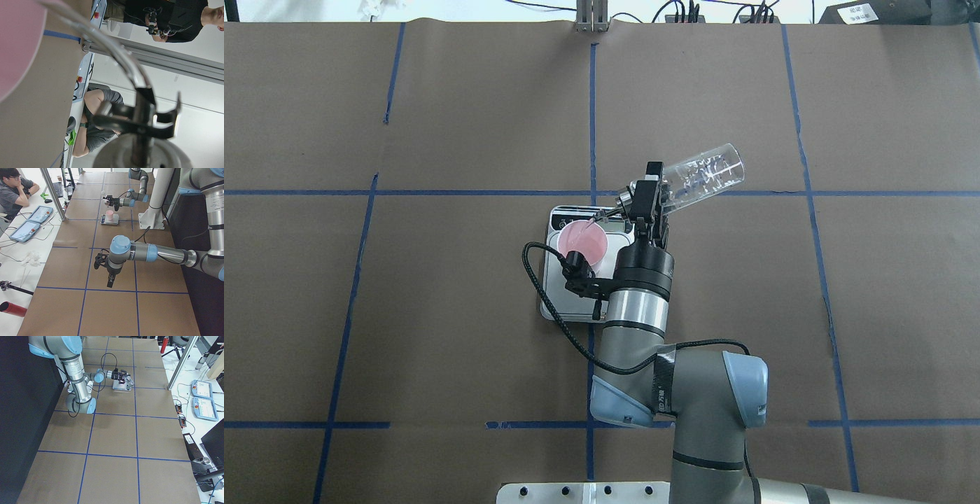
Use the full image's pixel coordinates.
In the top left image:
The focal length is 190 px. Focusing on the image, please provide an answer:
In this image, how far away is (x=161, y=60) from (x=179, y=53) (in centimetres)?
5.4

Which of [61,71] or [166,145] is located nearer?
[166,145]

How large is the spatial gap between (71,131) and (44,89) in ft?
2.33

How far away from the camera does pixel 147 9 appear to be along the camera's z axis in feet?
4.60

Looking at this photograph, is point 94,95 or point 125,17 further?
point 125,17

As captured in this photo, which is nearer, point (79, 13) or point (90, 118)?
point (79, 13)

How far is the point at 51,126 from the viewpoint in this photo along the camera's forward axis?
50.5 cm

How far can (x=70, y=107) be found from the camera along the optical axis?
63.4 cm

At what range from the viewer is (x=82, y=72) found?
0.97 metres

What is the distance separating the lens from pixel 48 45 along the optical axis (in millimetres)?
372

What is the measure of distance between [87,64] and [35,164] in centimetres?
65.0

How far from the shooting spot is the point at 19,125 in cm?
34.1

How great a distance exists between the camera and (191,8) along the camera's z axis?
1.12 m

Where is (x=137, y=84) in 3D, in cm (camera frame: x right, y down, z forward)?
(2.4, 0.0, 18.0)

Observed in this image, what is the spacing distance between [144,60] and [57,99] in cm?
27.1

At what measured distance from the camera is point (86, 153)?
4.530ft

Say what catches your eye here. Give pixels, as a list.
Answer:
- cup (8, 41)

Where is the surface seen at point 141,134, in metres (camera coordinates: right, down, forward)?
(0.028, 0.047, 0.174)
